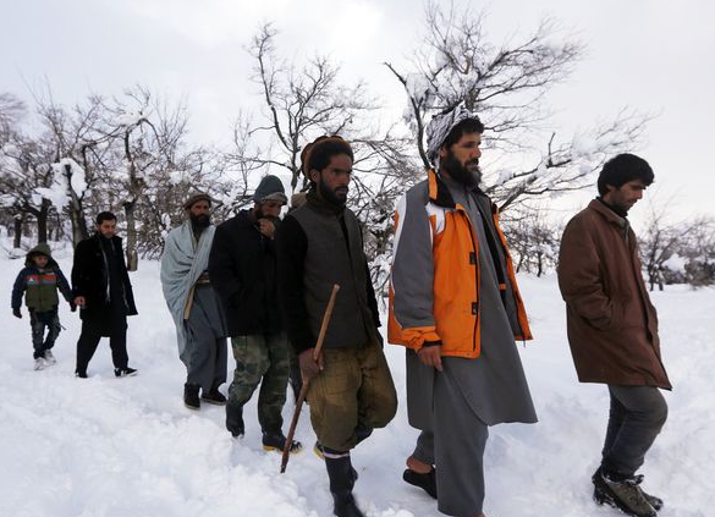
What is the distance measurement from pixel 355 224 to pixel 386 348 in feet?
11.3

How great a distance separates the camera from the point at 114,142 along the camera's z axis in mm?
22792

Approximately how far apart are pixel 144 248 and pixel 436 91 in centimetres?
1504

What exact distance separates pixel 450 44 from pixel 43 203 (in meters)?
24.7

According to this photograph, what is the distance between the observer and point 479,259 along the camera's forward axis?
2.41 m

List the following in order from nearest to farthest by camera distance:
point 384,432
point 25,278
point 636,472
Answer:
point 636,472 → point 384,432 → point 25,278

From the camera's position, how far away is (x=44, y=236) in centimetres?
2875

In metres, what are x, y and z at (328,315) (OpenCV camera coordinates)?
(-0.16, 0.31, 2.50)

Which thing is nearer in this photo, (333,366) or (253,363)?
(333,366)

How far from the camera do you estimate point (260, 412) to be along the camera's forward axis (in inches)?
140

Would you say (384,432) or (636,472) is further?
(384,432)

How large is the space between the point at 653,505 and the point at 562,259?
4.99 ft

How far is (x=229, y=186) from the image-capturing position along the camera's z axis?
1772 centimetres

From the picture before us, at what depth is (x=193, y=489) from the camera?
8.79ft

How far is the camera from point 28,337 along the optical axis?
8204mm

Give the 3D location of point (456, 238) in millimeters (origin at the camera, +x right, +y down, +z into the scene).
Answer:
(496, -97, 2379)

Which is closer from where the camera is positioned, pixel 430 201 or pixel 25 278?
pixel 430 201

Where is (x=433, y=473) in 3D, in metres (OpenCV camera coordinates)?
(0.47, 1.33, 2.88)

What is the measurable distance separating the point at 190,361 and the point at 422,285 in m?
2.92

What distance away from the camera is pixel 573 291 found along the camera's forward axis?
2.76 m

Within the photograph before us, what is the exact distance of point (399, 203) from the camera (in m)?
2.52

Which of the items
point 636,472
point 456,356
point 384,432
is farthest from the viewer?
point 384,432

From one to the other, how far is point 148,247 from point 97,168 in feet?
17.7
